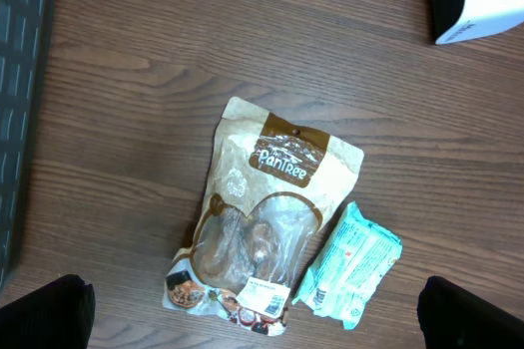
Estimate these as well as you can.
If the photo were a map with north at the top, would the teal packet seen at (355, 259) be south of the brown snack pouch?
yes
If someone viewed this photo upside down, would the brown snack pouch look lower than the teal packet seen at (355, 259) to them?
yes
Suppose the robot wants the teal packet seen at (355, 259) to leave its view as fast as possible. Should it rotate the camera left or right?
left
